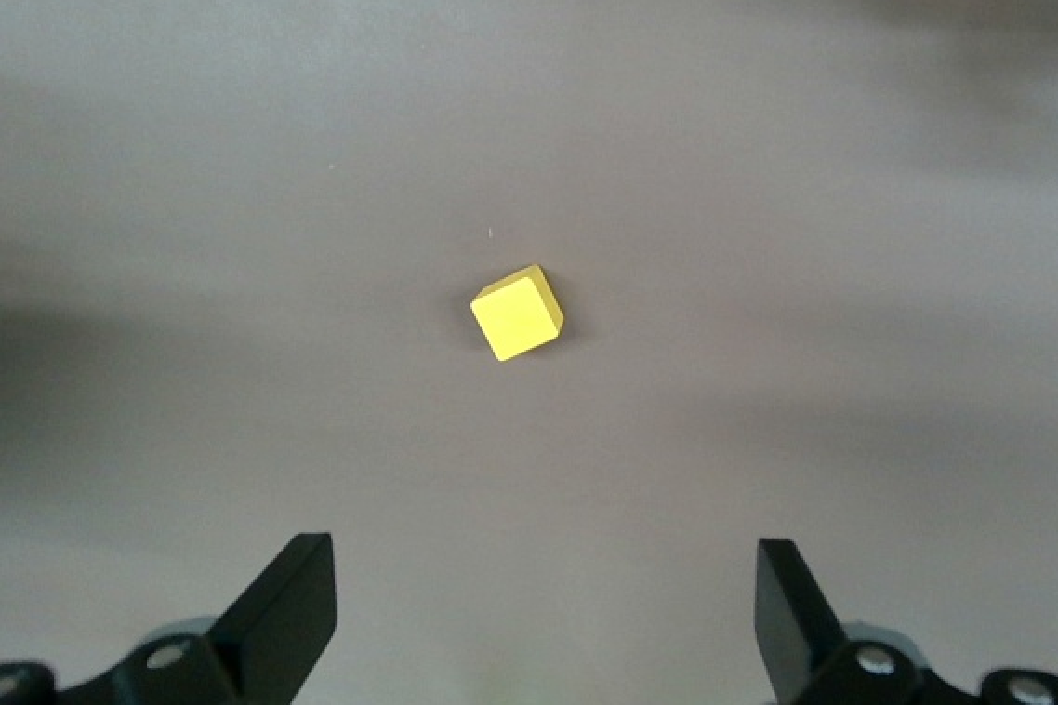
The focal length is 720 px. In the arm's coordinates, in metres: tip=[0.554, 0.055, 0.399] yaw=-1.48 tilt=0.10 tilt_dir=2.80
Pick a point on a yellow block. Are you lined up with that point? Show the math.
Yellow block: pixel (517, 311)
Spot straight below the gripper: (602, 264)
Error right in the picture ≈ -0.060 m
Error up in the picture ≈ -0.026 m
Picture right, in the arm's axes = (cos(yaw), sin(yaw)) = (cos(-1.48), sin(-1.48)) = (0.091, -0.996)
Picture up, in the arm's axes = (-sin(yaw), cos(yaw)) = (0.996, 0.091)
Move = error right * picture right + error up * picture up = -0.060 * (0.091, -0.996) + (-0.026) * (0.996, 0.091) = (-0.031, 0.057) m
Goal = tip + move = (0.554, 0.055) + (-0.031, 0.057) = (0.523, 0.112) m
Length of the move = sqrt((-0.031)^2 + 0.057^2) = 0.065 m
Lined up (within 0.02 m)? 0.065 >= 0.02, so no
